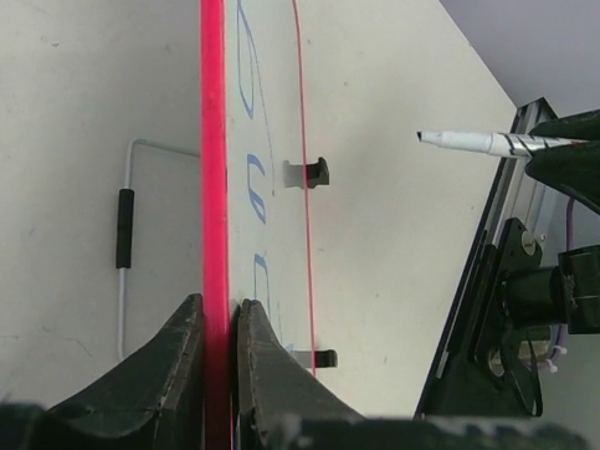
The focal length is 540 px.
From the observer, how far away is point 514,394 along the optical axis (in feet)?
1.963

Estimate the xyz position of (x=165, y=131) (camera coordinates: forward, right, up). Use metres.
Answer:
(0.387, -0.098, 0.068)

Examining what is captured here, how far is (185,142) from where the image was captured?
15.62 inches

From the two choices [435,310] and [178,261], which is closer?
[178,261]

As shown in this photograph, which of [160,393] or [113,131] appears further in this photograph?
[113,131]

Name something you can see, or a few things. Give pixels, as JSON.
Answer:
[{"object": "wire stand", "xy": [124, 228]}, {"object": "whiteboard", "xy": [272, 56]}]

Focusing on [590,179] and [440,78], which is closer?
[590,179]

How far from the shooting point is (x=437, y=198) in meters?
0.587

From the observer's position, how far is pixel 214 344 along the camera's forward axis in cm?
11.8

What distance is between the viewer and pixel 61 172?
0.331 meters

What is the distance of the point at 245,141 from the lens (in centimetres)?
16.7

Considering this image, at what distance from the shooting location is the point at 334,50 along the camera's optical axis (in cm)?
52.8

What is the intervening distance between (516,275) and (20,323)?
1.662 feet

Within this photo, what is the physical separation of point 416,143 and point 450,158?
0.182 feet

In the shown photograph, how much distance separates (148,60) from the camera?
0.390 metres

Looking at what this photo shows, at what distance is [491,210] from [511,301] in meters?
0.111

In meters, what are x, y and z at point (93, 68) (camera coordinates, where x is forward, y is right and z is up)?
(0.360, -0.142, 0.107)

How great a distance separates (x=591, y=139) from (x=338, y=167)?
27.0cm
